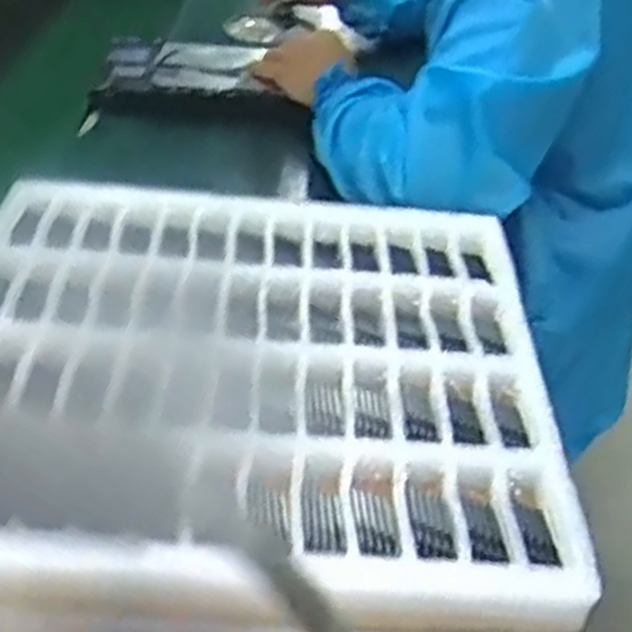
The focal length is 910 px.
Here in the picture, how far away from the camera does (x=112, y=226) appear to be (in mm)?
599

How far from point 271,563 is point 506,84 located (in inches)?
18.82

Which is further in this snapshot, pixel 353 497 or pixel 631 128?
pixel 631 128

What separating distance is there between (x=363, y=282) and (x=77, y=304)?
172 millimetres

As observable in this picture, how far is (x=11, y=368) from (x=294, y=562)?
19.4 centimetres

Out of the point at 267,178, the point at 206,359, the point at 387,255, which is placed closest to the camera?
the point at 206,359

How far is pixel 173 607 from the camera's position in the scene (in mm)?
391

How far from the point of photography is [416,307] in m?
0.56

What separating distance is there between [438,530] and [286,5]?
769mm

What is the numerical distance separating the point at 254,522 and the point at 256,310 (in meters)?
0.17

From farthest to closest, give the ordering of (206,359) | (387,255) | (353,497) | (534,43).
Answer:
(534,43) → (387,255) → (206,359) → (353,497)

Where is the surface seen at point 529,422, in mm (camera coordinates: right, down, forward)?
(112, 57, 482)

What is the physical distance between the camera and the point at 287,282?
568mm

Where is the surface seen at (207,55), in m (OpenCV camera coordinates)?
(-0.112, -0.267, 0.975)

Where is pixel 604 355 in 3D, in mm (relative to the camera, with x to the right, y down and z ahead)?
(337, 47, 1078)

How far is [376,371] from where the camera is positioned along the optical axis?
1.665ft

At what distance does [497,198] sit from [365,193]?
0.11 metres

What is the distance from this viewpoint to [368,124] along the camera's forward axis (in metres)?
0.83

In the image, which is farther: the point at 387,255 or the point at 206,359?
the point at 387,255

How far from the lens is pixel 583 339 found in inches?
39.84

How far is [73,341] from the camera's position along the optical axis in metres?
0.51

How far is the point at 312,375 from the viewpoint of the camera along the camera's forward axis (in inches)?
19.63

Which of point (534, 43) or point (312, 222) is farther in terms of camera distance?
point (534, 43)
